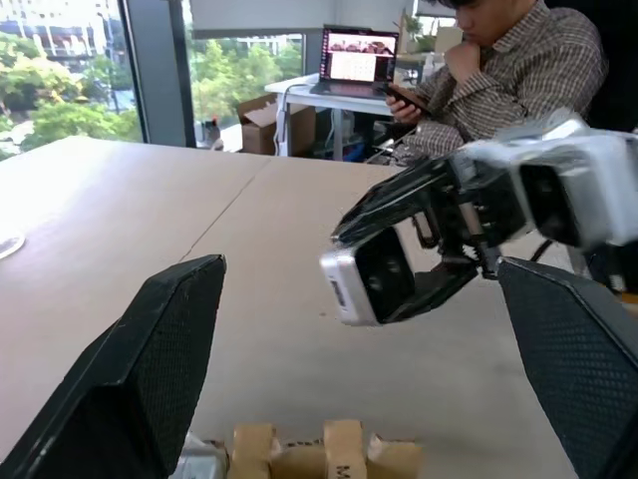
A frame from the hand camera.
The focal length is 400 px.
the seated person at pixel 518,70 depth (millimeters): 1023
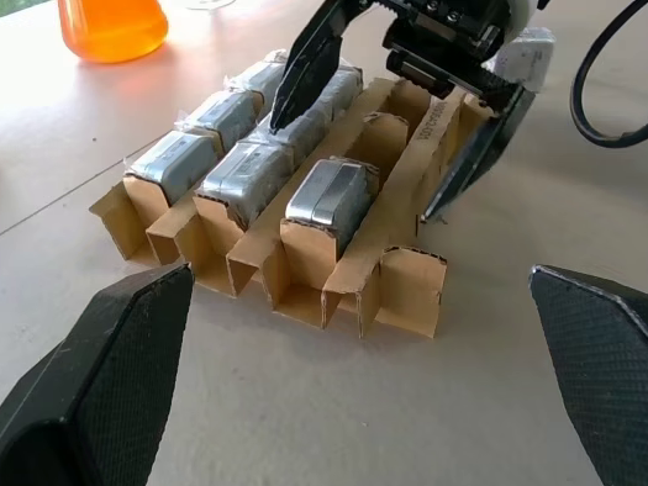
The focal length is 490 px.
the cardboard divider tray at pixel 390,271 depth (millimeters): 195
